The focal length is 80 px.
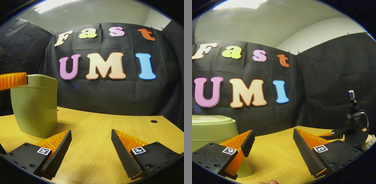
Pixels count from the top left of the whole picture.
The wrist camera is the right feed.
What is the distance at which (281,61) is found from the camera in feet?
3.458

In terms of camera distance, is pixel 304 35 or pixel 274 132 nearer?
pixel 274 132

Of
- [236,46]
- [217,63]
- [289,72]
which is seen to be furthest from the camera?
[289,72]

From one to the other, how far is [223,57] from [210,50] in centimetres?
23.2

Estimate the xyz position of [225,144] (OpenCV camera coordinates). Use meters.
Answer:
(-0.075, 0.080, 0.065)

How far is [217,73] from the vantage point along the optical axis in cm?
53.5

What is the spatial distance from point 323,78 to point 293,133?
0.812 metres

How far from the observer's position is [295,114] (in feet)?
3.118

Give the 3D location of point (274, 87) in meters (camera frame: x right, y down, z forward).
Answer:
(-0.096, -0.058, 0.872)

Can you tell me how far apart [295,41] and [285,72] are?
105.4cm

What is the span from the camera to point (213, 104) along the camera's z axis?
46.4 cm

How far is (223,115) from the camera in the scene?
0.506 m

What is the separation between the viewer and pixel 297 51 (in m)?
1.342

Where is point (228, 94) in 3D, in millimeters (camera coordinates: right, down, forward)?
(-462, 23, 567)

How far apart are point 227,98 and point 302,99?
89.2 centimetres

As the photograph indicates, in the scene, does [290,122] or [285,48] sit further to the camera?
[285,48]

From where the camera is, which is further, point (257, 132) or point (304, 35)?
point (304, 35)

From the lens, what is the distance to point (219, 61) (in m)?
0.559

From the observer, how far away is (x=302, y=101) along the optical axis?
1065 mm

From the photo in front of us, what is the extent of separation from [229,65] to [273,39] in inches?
60.23

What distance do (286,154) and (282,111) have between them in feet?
1.812

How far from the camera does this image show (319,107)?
0.905 meters

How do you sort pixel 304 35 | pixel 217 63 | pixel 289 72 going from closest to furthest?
pixel 217 63 → pixel 289 72 → pixel 304 35
